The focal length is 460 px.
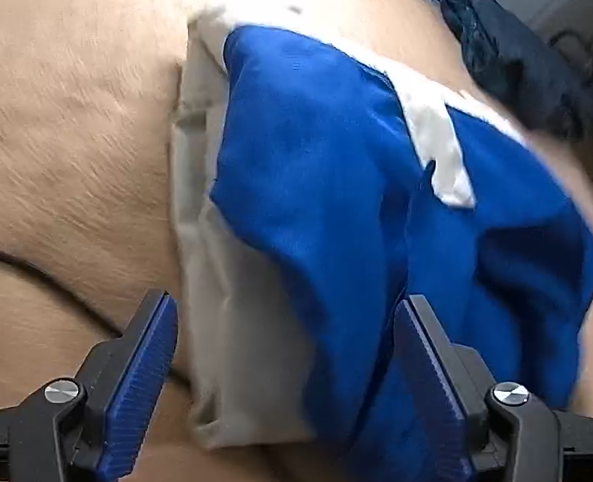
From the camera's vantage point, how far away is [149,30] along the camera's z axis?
28.1cm

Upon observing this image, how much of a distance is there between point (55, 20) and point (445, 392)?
286mm

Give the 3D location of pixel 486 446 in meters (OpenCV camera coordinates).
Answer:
(0.034, 0.038, 0.073)

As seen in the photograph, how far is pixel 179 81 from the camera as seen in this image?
0.908ft

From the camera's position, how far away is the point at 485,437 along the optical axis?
0.242 feet

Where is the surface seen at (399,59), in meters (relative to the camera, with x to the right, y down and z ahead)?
(0.116, -0.200, 0.479)

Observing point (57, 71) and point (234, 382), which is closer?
point (234, 382)

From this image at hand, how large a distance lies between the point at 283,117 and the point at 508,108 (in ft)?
1.763

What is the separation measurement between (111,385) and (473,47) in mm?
662

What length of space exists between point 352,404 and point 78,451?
0.371 feet

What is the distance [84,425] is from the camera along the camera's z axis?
0.073m

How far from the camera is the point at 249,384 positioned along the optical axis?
0.568 ft

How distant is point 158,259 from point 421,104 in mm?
165

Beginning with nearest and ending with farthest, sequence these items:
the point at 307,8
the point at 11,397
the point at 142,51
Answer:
1. the point at 11,397
2. the point at 142,51
3. the point at 307,8

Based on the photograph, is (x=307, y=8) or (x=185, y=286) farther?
(x=307, y=8)

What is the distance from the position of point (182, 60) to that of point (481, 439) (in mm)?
286

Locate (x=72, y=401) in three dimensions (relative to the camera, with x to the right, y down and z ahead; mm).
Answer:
(-40, 30, 74)

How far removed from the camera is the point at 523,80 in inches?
21.82

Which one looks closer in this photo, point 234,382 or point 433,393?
point 433,393

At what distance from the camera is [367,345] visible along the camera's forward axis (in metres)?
0.168

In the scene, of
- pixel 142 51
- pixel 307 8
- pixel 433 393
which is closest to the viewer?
pixel 433 393

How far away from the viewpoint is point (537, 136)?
2.006 feet

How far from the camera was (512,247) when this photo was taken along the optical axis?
0.243 m
